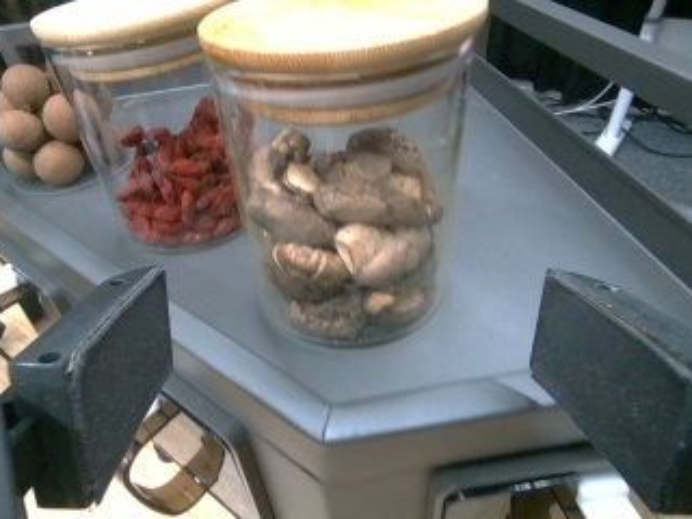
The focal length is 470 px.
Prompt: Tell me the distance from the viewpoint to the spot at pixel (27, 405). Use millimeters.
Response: about 59mm

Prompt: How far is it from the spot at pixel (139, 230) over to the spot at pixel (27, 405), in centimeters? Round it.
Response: about 13cm

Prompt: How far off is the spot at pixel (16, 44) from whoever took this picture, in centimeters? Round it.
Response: about 19cm

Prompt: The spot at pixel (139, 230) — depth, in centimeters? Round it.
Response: about 18cm

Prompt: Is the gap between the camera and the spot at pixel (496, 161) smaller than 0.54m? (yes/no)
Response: yes

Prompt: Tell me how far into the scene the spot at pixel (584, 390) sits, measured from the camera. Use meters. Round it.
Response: about 0.08m

